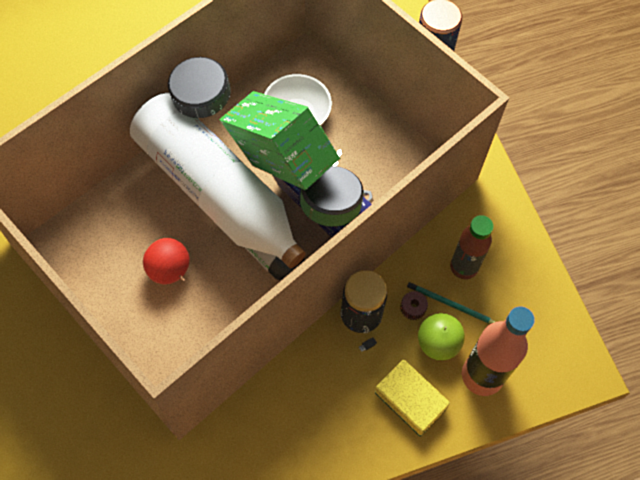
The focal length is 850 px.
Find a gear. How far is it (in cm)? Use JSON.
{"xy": [411, 310], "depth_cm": 121.5}
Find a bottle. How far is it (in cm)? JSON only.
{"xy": [215, 179], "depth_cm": 115.7}
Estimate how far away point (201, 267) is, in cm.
125.4
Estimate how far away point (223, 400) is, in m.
1.167
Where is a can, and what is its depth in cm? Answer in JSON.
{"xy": [333, 198], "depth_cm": 113.7}
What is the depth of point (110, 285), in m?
1.239
